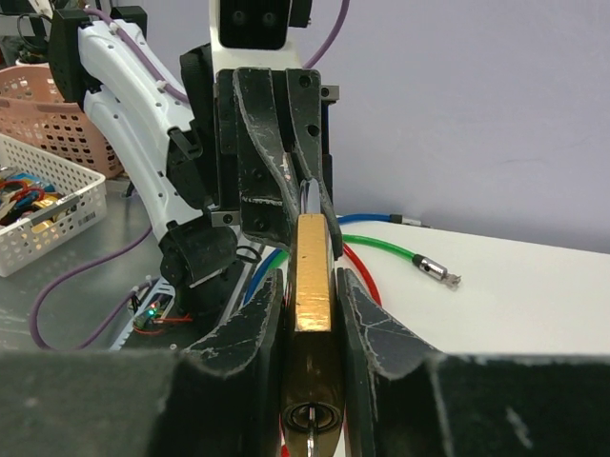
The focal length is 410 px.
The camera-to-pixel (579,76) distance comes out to 608 mm.
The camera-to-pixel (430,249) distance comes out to 720 mm.
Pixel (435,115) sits 686 mm from the camera.
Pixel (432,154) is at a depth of 727 mm.
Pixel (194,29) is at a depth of 672 mm.
